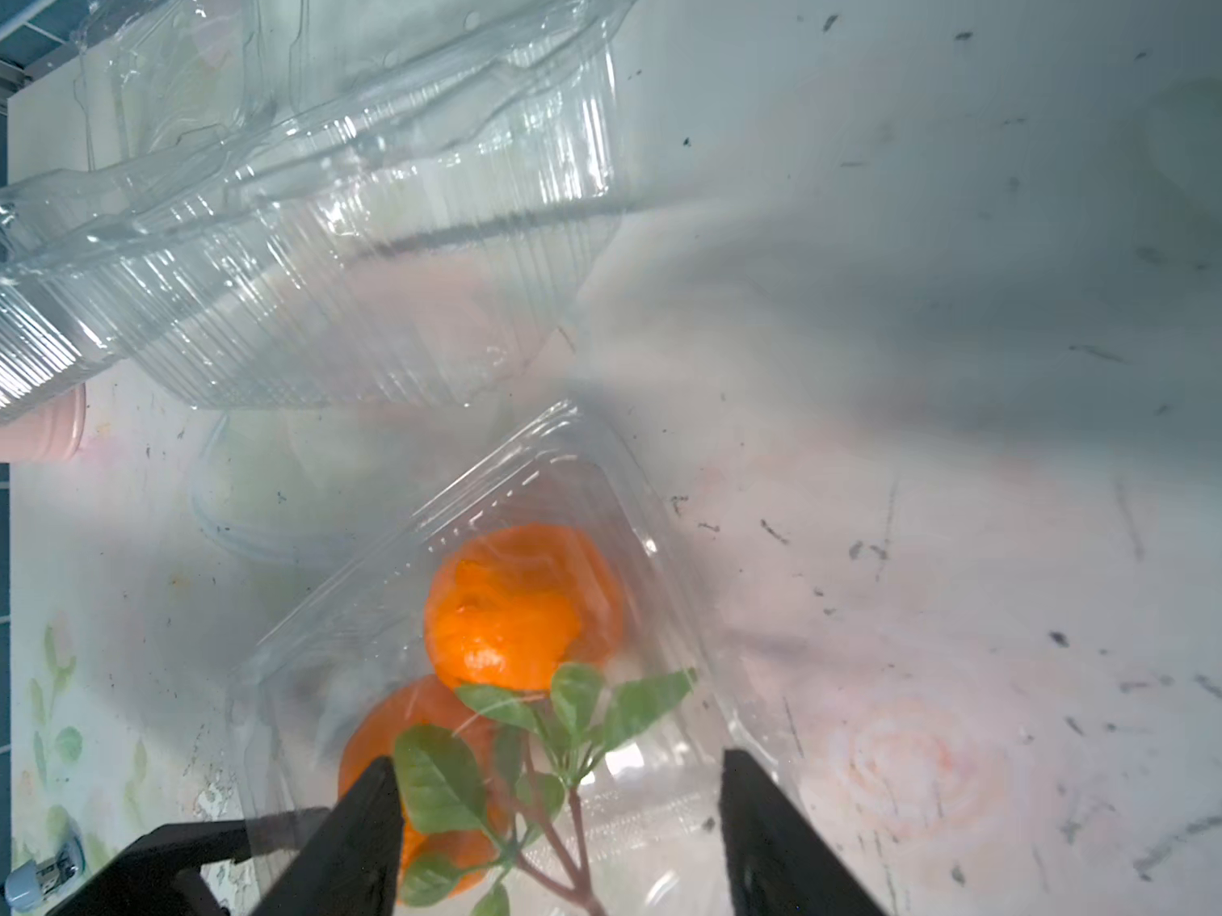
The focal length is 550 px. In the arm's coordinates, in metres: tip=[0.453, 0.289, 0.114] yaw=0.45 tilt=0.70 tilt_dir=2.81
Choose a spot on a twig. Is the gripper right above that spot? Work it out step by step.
Twig: pixel (577, 829)
Where the gripper would land: (704, 634)
Gap right in the picture ≈ -0.042 m
Gap up in the picture ≈ -0.069 m
Picture right, in the arm's axes = (cos(yaw), sin(yaw)) = (cos(0.45), sin(0.45)) = (0.900, 0.435)
Picture up, in the arm's axes = (-sin(yaw), cos(yaw)) = (-0.435, 0.900)
Move = gap right * picture right + gap up * picture up = -0.042 * (0.900, 0.435) + (-0.069) * (-0.435, 0.900) = (-0.008, -0.080) m
Target = tip + move = (0.453, 0.289) + (-0.008, -0.080) = (0.445, 0.209) m
Distance to move = sqrt((-0.008)^2 + (-0.080)^2) = 0.080 m
Lined up (within 0.02 m)? 0.080 >= 0.02, so no
